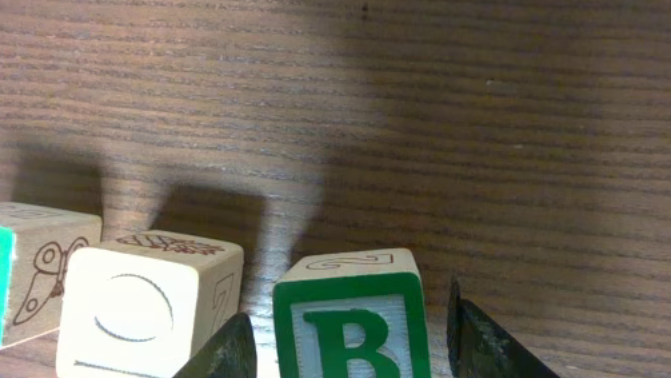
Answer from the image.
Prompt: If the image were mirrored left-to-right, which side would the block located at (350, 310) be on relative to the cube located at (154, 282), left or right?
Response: left

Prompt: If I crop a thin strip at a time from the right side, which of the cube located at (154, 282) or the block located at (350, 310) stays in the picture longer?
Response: the cube

